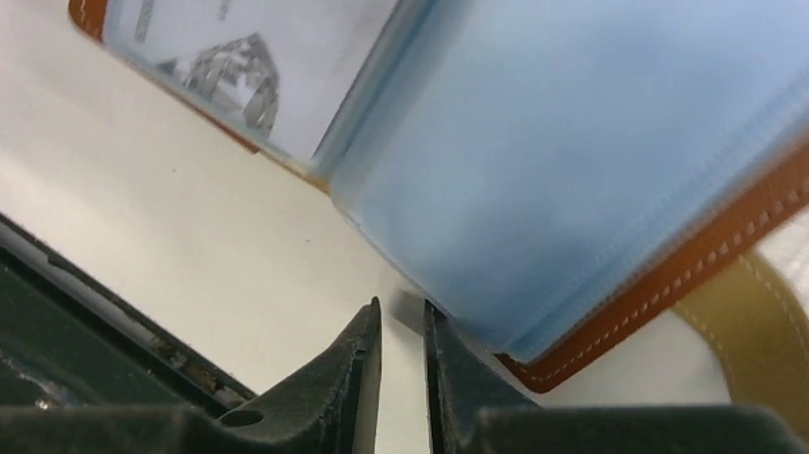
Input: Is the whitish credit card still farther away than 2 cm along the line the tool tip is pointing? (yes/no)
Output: yes
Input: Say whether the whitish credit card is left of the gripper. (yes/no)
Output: yes
